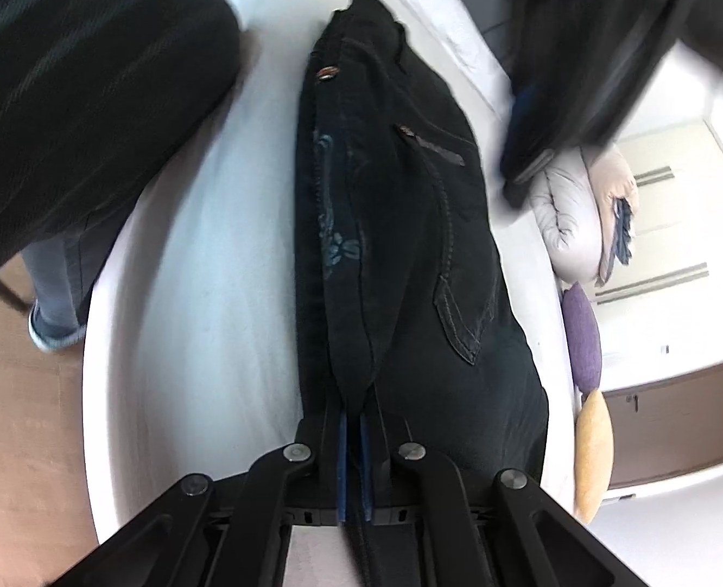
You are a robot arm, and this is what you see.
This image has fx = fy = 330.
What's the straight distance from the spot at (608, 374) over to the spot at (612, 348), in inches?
approximately 10.4 inches

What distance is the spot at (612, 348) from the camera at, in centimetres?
approximately 246.9 centimetres

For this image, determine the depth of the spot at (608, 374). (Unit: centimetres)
approximately 249.7 centimetres

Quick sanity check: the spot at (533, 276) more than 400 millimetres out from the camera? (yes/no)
yes

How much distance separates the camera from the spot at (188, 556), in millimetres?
approximately 38 millimetres

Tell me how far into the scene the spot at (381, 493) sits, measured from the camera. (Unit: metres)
approximately 0.062 metres

